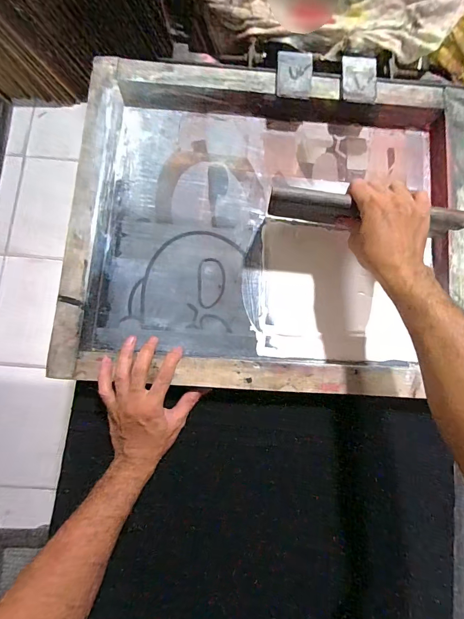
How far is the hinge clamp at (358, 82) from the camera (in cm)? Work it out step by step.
Endpoints: (359, 56), (359, 103)
Real size: about 7.1 cm
Size in the image = 103 - 56 = 47 px
Focal length: about 340 px
Depth = focal length * real size / size in the image = 340 * 7.1 / 47 = 51.4 cm
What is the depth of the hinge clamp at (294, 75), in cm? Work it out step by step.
Endpoints: (294, 51), (294, 98)
Real size: about 7.1 cm
Size in the image = 98 - 51 = 47 px
Depth = focal length * real size / size in the image = 340 * 7.1 / 47 = 51.4 cm
